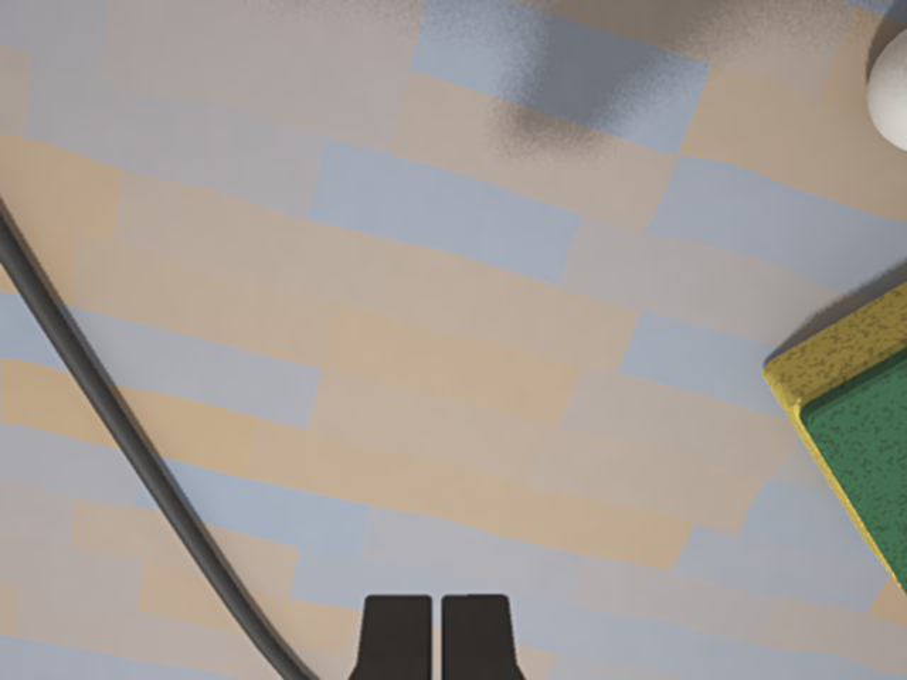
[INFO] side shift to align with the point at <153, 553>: left 9 cm
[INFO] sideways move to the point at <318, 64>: left 3 cm
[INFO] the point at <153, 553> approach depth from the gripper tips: 10 cm
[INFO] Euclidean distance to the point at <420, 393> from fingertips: 10 cm
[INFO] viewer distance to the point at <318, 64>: 17 cm
